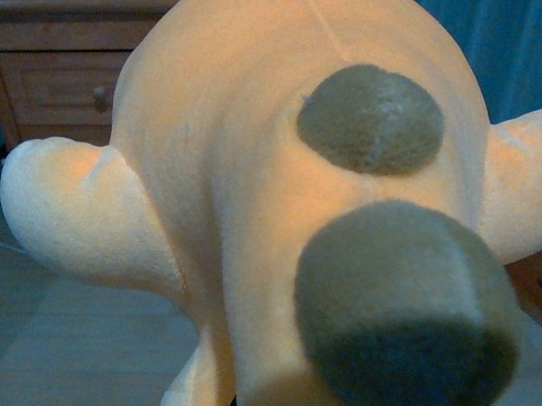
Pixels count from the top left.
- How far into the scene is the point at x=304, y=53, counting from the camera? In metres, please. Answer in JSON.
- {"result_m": 0.082}
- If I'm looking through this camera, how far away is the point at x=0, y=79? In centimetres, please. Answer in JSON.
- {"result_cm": 90.5}
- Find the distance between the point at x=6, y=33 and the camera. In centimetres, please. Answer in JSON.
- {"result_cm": 85.8}
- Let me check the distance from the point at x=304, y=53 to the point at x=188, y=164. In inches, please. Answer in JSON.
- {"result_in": 1.3}
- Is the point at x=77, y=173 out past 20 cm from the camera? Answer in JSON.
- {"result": false}
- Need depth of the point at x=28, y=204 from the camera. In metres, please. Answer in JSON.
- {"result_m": 0.110}
